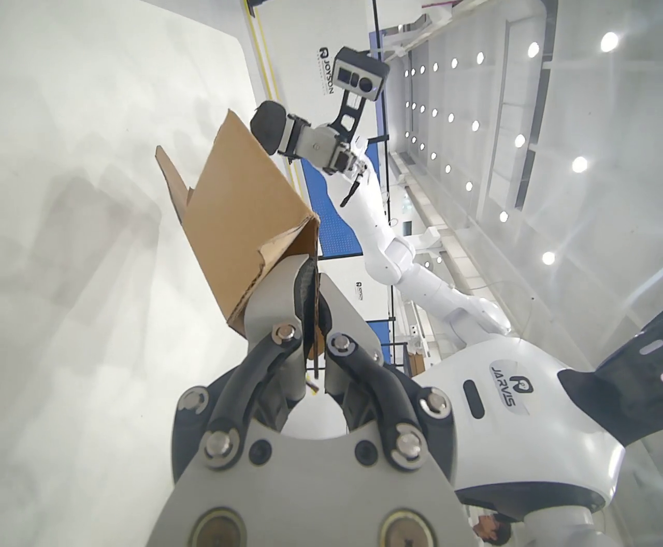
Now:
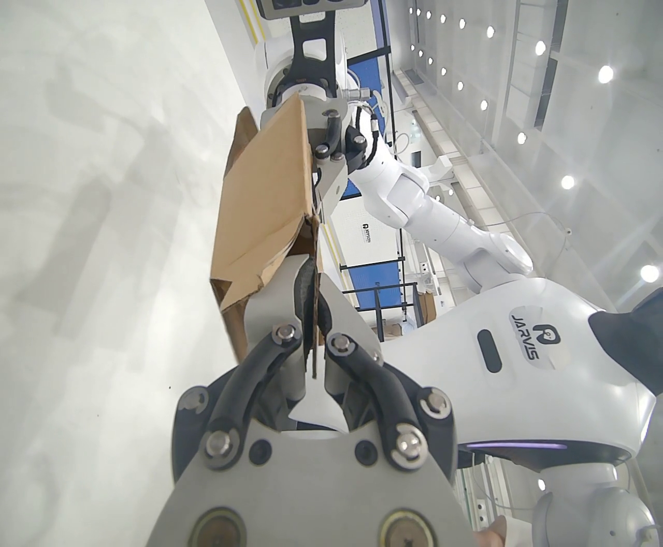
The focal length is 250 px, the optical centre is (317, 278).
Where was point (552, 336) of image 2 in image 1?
[526, 386]
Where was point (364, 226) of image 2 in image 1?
[358, 284]
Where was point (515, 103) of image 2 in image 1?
[497, 187]
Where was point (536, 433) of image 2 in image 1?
[517, 476]
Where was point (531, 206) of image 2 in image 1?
[515, 277]
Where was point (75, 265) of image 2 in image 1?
[150, 286]
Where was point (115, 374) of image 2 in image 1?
[159, 381]
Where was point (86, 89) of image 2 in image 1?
[175, 158]
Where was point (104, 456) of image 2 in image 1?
[138, 454]
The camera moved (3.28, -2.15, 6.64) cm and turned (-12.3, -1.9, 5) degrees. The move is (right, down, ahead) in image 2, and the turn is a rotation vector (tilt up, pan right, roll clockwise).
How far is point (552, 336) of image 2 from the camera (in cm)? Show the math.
Same point in image 1: (526, 386)
Lens distortion: too large to triangulate
Depth ≈ 33.3 cm
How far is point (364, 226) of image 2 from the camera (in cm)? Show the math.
Same point in image 1: (358, 284)
Lens distortion: small
With the camera's turn undone = (358, 284) rotated by (12.3, 1.9, -5) degrees = (365, 226)
Disparity in x = 365 − 364 = 1 px, too small to triangulate
Depth ≈ 370.4 cm
